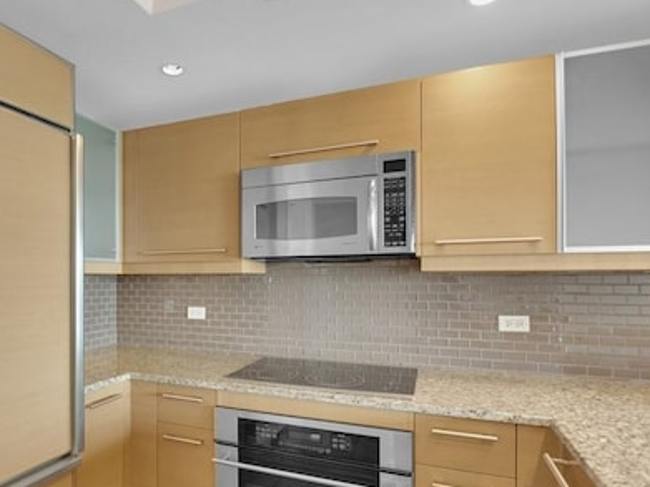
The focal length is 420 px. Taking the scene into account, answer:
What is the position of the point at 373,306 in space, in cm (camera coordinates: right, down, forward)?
(22, 34, 225)

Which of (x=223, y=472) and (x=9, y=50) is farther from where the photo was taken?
(x=223, y=472)

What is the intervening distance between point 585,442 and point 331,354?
122cm

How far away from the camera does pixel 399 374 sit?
2.00m

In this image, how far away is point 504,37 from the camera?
1857 millimetres

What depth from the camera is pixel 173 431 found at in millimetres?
1747

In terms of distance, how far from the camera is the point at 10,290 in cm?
108

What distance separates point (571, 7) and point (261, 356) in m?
1.95

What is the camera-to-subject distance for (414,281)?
2.22 m

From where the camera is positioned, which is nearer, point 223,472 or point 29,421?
point 29,421

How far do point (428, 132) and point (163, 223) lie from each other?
1.36m

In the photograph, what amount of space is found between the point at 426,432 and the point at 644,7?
5.33ft

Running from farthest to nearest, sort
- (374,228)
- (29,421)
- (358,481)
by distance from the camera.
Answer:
(374,228), (358,481), (29,421)

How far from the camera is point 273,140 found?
2085 millimetres

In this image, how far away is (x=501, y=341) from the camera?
211 centimetres

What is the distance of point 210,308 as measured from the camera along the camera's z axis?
2.46 m

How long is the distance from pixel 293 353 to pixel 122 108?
1593mm

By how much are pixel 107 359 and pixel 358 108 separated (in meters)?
1.79

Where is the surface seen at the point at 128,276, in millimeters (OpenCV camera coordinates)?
(-1305, 221, 2603)

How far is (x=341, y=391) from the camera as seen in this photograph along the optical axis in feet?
5.37

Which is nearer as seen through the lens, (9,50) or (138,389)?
(9,50)

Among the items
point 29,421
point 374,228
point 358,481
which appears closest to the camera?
point 29,421

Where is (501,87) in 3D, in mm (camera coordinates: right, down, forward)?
(646, -588, 1871)
